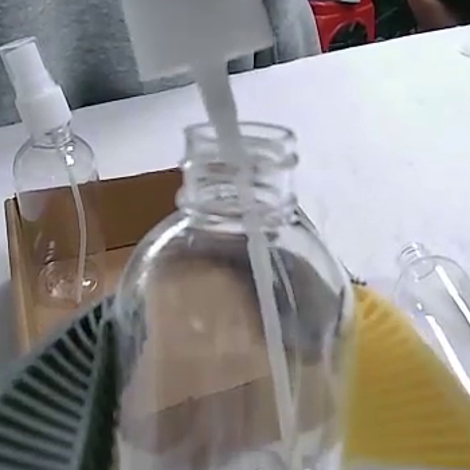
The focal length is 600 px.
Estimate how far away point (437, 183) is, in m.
0.497
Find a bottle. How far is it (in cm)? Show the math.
Position in the image: (54, 164)
Endpoints: (14, 174), (96, 165)
Apparent size = √((96 − 14)² + (174 − 165)²) = 82 px
Real size ≈ 4.4 cm
Depth = focal length × real size ÷ apparent size = 600 × 4.4 ÷ 82 = 32.2 cm
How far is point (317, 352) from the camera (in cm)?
10.0
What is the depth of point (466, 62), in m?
0.681
